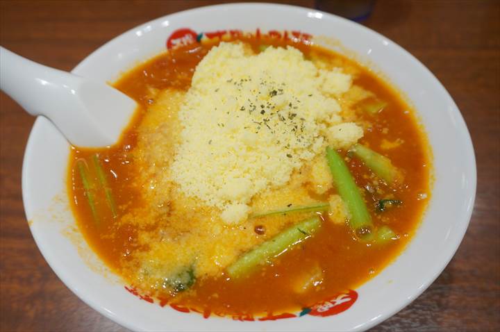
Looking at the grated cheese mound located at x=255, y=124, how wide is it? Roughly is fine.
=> The width across the grated cheese mound located at x=255, y=124 works out to 9 centimetres.
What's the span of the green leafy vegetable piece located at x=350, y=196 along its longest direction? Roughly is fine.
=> The overall length of the green leafy vegetable piece located at x=350, y=196 works out to 4 centimetres.
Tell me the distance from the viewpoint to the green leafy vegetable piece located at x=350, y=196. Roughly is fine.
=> The green leafy vegetable piece located at x=350, y=196 has a depth from the camera of 23 centimetres.
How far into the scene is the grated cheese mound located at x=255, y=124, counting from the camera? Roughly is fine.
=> The grated cheese mound located at x=255, y=124 lies at roughly 24 centimetres from the camera.
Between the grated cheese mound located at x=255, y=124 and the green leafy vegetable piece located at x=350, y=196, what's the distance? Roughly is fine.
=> Going straight from the grated cheese mound located at x=255, y=124 to the green leafy vegetable piece located at x=350, y=196 covers 5 centimetres.
